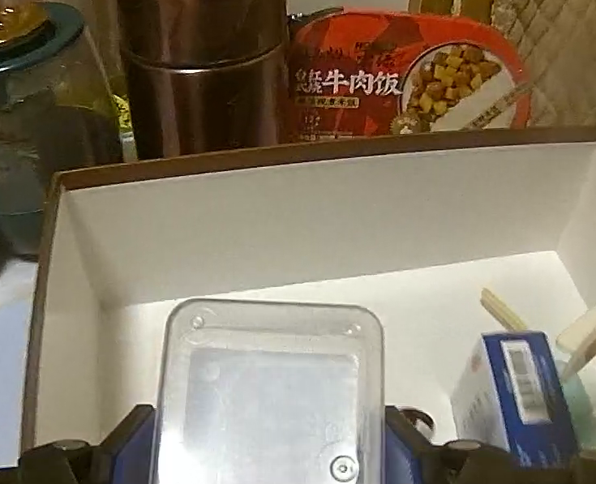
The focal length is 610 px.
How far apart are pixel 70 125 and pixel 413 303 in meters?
0.250

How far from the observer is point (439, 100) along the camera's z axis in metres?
0.455

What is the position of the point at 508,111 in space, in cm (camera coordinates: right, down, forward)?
(16.9, -10.6, 45.9)

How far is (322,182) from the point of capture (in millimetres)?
341

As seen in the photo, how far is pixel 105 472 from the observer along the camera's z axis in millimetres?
99

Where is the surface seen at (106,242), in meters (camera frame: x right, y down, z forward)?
(-0.112, 0.000, 0.342)

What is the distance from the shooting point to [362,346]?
0.458ft

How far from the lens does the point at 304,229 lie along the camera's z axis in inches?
14.32

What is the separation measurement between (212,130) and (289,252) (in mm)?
92

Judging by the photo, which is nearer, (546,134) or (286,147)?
(286,147)

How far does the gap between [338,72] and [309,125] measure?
0.160 ft

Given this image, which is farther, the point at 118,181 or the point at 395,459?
the point at 118,181

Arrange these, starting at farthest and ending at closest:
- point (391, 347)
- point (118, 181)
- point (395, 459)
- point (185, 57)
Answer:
point (391, 347) > point (185, 57) > point (118, 181) > point (395, 459)

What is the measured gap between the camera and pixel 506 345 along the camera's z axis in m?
0.295

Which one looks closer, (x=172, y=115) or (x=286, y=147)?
(x=286, y=147)

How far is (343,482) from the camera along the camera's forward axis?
0.123 metres

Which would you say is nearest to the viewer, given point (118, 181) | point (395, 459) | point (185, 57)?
point (395, 459)

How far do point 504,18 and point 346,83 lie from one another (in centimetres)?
18.9

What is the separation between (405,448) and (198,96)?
288 mm

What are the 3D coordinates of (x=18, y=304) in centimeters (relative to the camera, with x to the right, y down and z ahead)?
(-19.2, 4.2, 38.3)

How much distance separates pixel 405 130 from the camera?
0.468 meters

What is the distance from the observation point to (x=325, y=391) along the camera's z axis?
13.4 centimetres

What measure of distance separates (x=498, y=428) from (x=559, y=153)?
18.5cm
